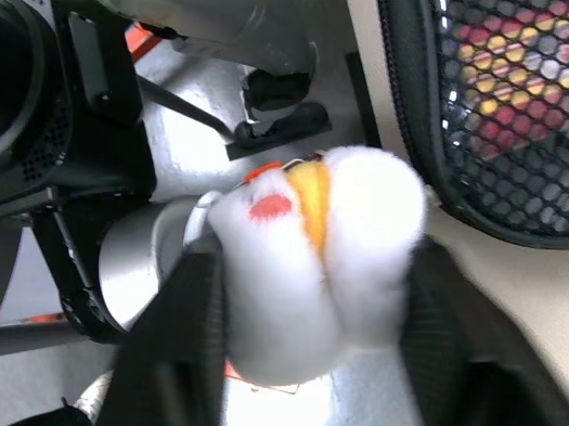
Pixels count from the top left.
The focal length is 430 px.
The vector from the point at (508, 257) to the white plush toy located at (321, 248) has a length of 7.3 centimetres.
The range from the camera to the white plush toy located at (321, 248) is 8.1 centimetres.
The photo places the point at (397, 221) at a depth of 8.2 centimetres.
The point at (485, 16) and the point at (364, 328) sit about 8.6 centimetres from each other.
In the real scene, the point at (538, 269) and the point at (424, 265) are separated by 6.5 centimetres, point to point.
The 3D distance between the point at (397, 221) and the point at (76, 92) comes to 17.0 centimetres.
